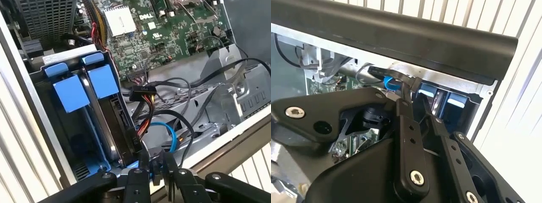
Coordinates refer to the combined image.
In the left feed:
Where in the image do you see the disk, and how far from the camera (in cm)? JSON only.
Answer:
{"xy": [115, 126], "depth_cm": 18.1}

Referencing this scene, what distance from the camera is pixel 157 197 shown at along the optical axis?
17.2 centimetres

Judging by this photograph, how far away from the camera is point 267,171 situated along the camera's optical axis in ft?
1.602

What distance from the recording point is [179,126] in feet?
0.879

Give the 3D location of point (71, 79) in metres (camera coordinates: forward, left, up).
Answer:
(0.163, 0.053, 0.018)

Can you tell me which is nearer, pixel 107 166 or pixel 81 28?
pixel 107 166

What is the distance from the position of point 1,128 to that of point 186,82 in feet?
1.037

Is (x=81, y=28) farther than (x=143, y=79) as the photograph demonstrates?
No

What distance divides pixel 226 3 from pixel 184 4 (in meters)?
0.115

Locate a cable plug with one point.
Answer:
[143, 95]

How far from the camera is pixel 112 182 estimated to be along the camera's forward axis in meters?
0.105

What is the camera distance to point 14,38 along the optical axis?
166 mm

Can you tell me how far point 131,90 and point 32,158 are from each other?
0.215m

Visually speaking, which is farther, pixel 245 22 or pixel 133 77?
pixel 245 22

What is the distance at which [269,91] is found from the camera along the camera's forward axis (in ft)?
1.132

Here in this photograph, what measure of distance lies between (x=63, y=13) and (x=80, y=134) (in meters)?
0.177

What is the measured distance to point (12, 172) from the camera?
0.286 metres

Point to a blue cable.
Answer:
(174, 140)

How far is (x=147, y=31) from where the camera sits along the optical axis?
349 millimetres

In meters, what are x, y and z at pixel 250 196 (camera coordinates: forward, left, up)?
(0.083, -0.051, -0.043)
